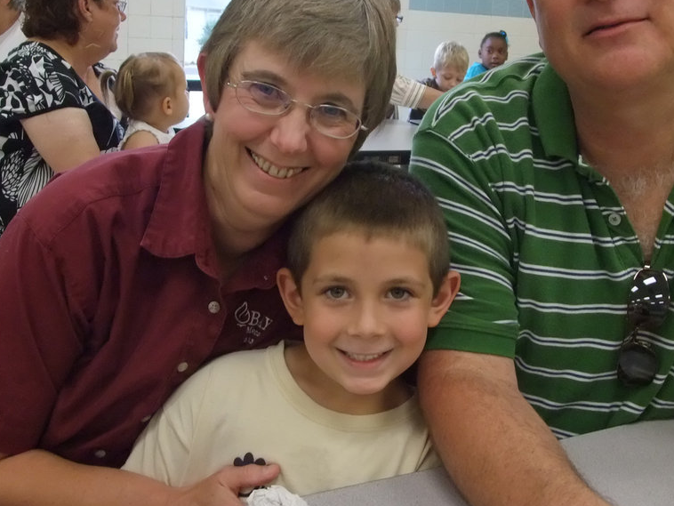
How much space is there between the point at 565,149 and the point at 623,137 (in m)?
0.12

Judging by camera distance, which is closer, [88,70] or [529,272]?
[529,272]

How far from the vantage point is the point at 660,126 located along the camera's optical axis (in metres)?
1.27

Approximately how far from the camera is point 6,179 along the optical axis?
8.40ft

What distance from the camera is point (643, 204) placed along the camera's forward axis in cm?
128

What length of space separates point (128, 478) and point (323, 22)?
70 centimetres

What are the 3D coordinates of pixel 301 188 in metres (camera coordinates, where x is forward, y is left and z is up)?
(1.19, 0.05, 0.10)

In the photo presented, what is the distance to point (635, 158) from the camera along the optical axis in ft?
4.28

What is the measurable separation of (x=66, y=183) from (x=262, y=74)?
12.6 inches

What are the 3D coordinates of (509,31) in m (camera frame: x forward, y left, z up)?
(5.81, -1.33, 1.70)

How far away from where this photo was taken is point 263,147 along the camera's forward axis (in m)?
1.13

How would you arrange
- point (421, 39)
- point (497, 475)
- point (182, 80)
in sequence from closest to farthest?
point (497, 475)
point (182, 80)
point (421, 39)

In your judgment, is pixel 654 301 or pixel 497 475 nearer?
pixel 497 475

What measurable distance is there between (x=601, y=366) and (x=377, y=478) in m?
0.42

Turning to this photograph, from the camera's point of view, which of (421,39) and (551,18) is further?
(421,39)

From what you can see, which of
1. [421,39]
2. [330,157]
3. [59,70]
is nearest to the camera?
[330,157]

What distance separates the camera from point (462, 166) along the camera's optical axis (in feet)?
4.17

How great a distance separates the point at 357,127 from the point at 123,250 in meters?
0.39

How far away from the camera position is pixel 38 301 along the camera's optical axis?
1.08 metres

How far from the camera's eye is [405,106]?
4.57 meters

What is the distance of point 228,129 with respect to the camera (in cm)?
115

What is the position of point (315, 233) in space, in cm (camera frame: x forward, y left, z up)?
(119, 3, 3)

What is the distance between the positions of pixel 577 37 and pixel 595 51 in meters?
0.04
